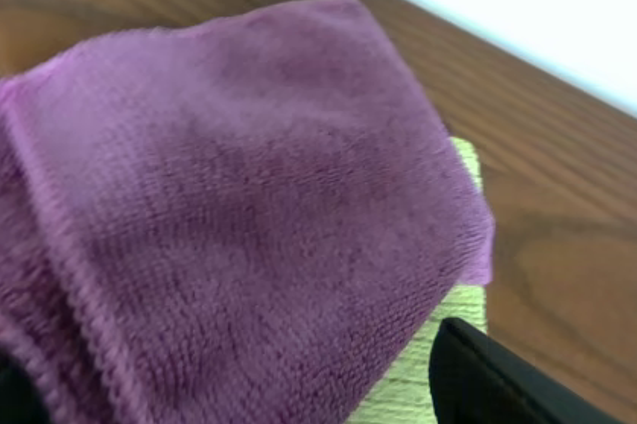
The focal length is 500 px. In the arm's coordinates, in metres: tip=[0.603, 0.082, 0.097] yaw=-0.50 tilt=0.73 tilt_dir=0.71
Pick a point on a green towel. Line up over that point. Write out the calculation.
Green towel: at (392, 415)
Going straight down, the gripper lands at: (165, 307)
Error right in the picture: about 0.081 m
Error up in the picture: about -0.038 m
Picture right, in the arm's axes = (cos(yaw), sin(yaw)) = (cos(-0.50), sin(-0.50)) = (0.878, -0.479)
Picture up, in the arm's axes = (-sin(yaw), cos(yaw)) = (0.479, 0.878)
Move = error right * picture right + error up * picture up = 0.081 * (0.878, -0.479) + (-0.038) * (0.479, 0.878) = (0.053, -0.072) m
Goal = tip + move = (0.603, 0.082) + (0.053, -0.072) = (0.656, 0.010) m
Distance to move = sqrt(0.053^2 + (-0.072)^2) = 0.089 m
Lined up before moving (within 0.02 m)? 0.089 >= 0.02, so no
